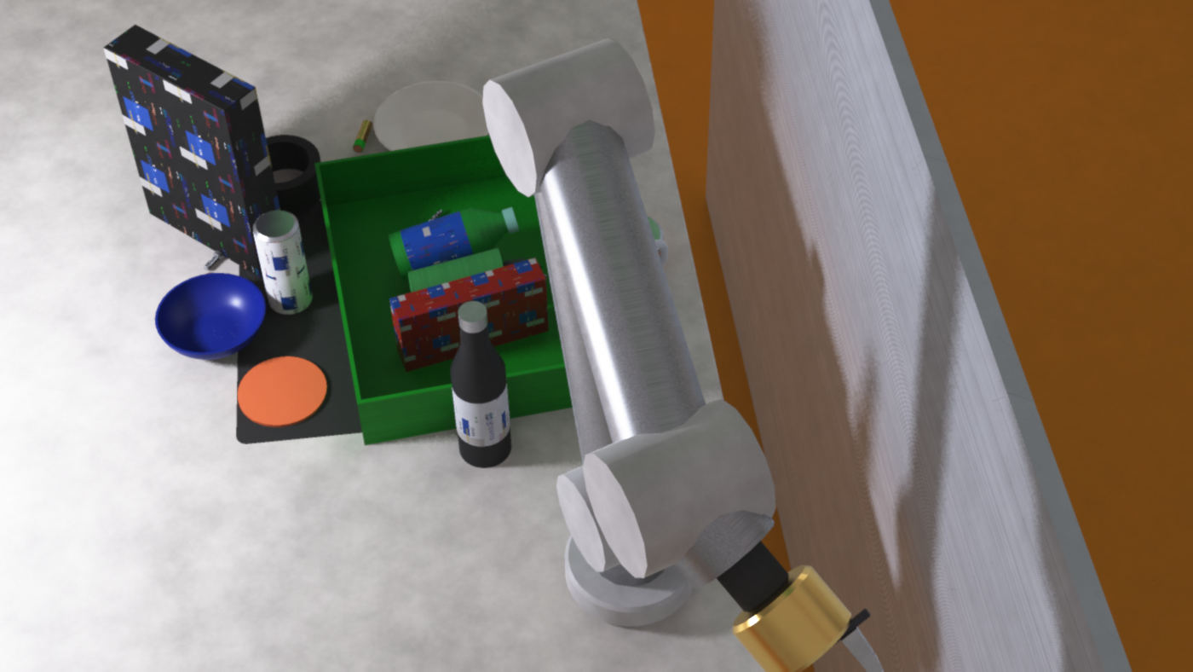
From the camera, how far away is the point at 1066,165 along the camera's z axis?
327.9 centimetres

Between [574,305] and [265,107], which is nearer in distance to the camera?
[574,305]

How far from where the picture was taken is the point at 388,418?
6.744 feet

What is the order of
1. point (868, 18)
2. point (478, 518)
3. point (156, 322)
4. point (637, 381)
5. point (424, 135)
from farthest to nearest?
point (424, 135) → point (156, 322) → point (478, 518) → point (868, 18) → point (637, 381)

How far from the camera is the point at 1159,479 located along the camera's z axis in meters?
2.814

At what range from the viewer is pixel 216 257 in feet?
7.444

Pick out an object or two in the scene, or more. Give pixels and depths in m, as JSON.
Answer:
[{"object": "battery", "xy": [362, 136], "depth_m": 2.407}, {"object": "bottle", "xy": [450, 238], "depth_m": 2.189}]

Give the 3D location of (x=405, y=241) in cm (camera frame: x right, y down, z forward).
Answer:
(-23.0, -11.3, 219.0)

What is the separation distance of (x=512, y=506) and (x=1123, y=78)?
1905 mm

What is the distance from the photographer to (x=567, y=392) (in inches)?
82.38

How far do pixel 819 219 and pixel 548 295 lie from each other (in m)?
0.347

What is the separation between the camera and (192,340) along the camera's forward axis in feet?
7.169

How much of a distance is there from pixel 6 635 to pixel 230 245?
56.7cm

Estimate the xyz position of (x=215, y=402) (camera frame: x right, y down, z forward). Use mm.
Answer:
(-446, 77, 2128)

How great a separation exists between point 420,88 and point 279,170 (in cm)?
22.5

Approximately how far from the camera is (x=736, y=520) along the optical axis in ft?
4.646

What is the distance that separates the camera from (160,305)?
217.6 centimetres

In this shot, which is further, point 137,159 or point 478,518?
point 137,159
